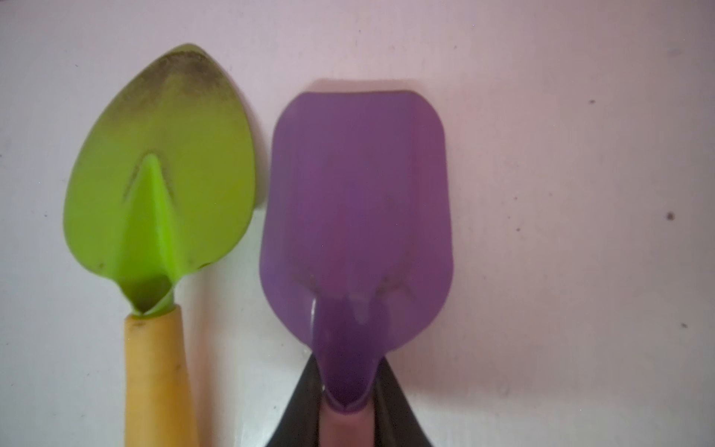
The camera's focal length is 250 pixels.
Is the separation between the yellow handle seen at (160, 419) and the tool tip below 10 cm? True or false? true
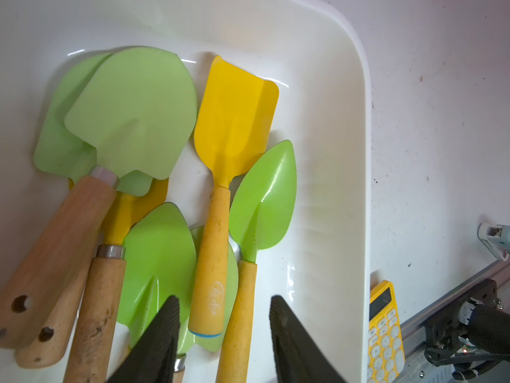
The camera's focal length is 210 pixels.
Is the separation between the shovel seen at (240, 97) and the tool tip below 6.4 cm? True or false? false
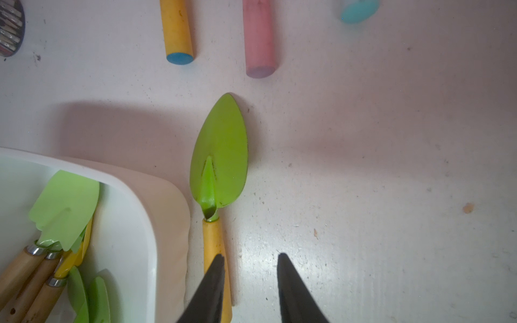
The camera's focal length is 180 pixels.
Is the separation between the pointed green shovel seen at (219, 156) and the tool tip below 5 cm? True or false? false
